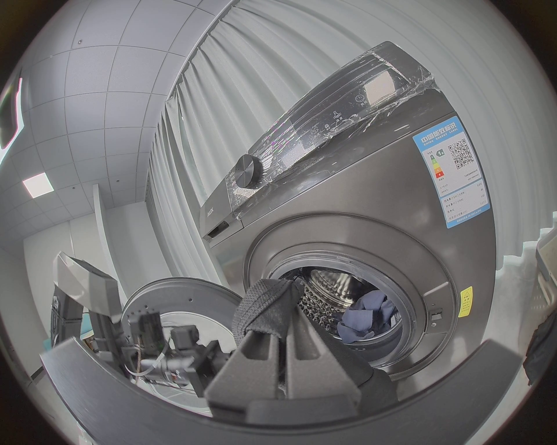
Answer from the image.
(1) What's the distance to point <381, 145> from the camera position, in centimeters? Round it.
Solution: 14
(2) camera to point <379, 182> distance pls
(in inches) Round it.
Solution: 6
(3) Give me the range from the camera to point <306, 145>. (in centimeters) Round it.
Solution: 18
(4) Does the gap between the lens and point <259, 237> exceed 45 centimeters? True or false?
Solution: False
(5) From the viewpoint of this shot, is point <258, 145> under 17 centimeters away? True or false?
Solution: False
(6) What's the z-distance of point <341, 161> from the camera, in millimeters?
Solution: 169
